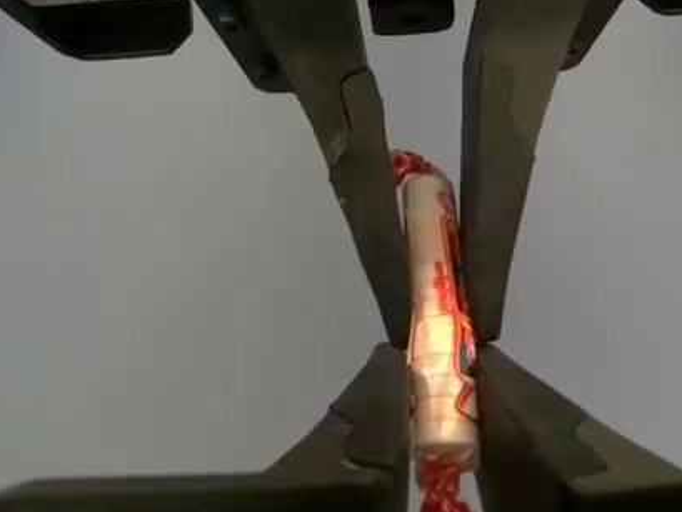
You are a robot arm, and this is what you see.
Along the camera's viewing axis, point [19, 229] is 0.28 metres out.
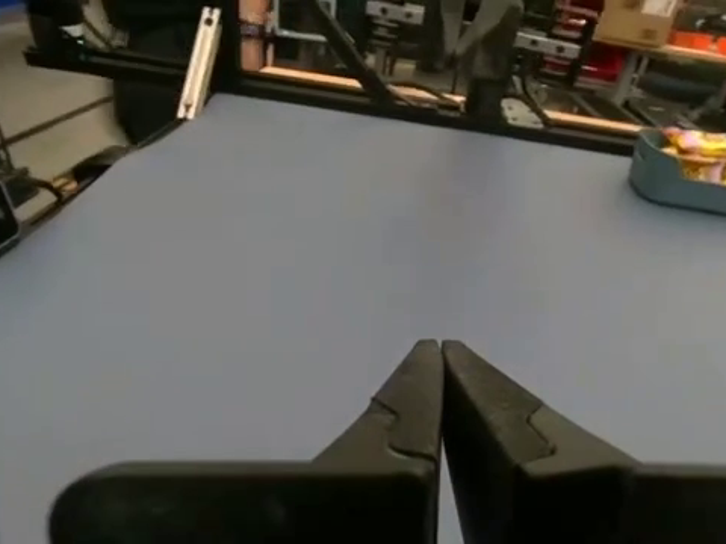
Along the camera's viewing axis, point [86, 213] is 0.40 metres out.
